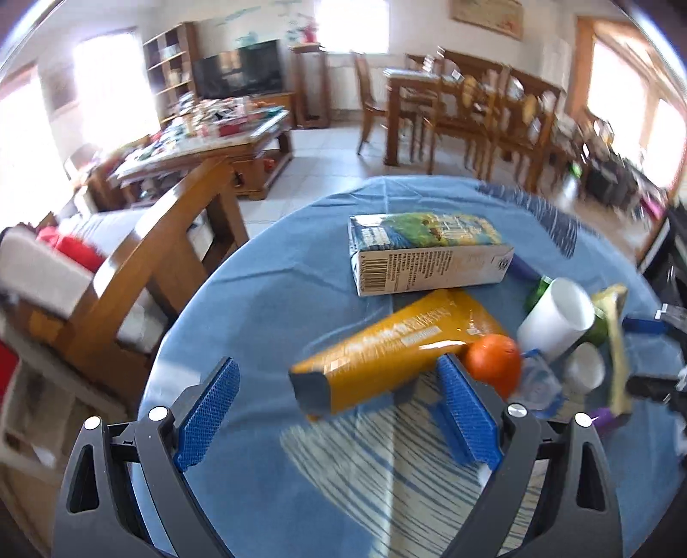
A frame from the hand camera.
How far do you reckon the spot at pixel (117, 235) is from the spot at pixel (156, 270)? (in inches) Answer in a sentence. The spot at pixel (117, 235) and the spot at pixel (156, 270) sit about 24.2 in from each other.
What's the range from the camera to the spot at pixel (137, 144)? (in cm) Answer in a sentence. From the viewpoint of this photo, the spot at pixel (137, 144) is 192.9 cm away.
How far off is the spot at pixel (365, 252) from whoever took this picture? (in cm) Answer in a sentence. Measured from the camera, the spot at pixel (365, 252) is 16.0 cm away.
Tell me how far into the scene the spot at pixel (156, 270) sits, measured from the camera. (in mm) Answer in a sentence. The camera sees the spot at pixel (156, 270) at a depth of 601 mm.
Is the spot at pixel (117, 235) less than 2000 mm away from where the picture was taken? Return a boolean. true
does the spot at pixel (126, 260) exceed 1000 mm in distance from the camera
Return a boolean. false
